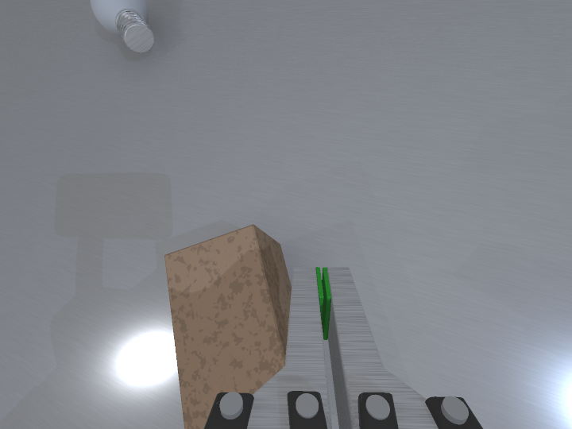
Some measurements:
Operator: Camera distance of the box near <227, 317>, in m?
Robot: ~0.142 m
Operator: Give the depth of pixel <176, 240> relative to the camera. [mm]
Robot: ~223 mm
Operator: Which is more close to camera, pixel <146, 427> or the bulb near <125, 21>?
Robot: pixel <146, 427>
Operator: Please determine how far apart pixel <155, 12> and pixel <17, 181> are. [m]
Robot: ~0.217 m
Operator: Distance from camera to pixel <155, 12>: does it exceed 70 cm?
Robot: nope
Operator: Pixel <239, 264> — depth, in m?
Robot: ~0.148 m
